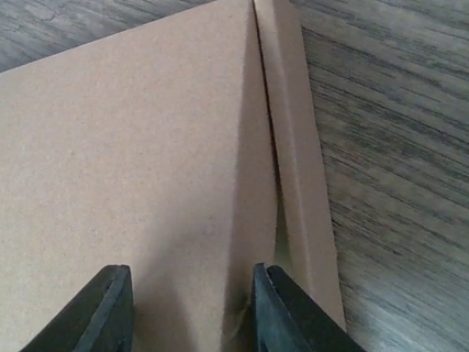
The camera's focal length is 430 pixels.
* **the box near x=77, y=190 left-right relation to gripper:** left
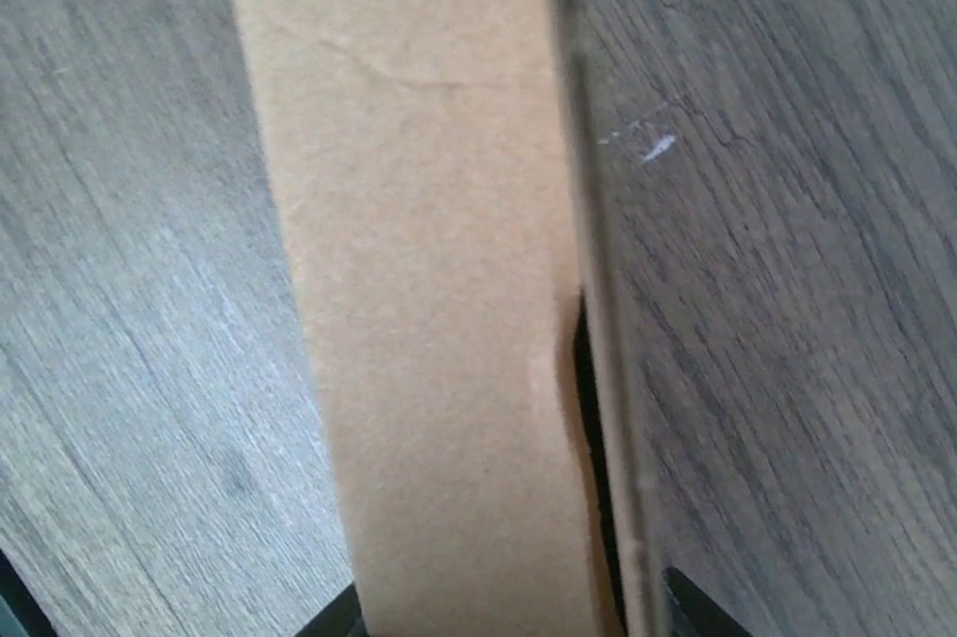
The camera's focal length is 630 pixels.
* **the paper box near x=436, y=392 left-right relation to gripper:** left
